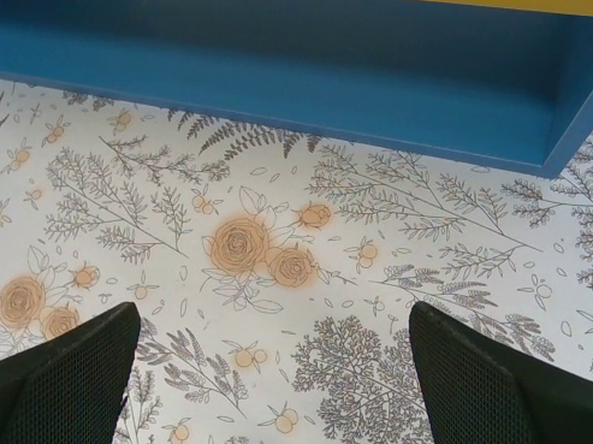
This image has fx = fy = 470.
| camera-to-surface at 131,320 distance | 0.138 m |
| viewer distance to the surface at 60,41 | 0.416 m |
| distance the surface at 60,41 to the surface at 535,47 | 0.383 m |
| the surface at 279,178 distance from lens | 0.342 m |
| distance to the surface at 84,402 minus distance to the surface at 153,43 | -0.294 m |
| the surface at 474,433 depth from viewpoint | 0.098 m |
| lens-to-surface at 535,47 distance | 0.335 m |
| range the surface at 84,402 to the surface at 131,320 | 0.037 m |
